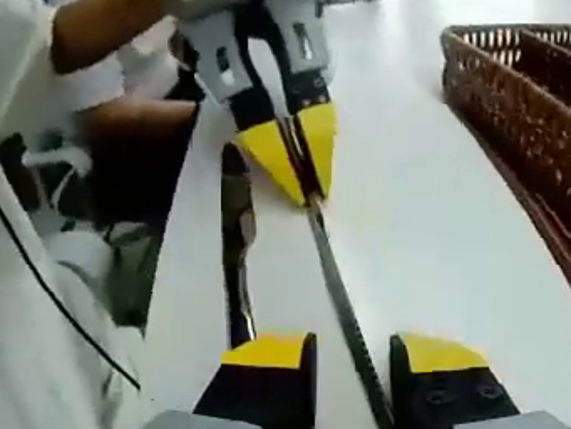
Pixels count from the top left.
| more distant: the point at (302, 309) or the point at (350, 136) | the point at (350, 136) |
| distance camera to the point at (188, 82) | 902 mm |
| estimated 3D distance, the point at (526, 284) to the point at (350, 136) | 154 mm |
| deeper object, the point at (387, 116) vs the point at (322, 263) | the point at (387, 116) |
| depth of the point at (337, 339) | 130 mm |
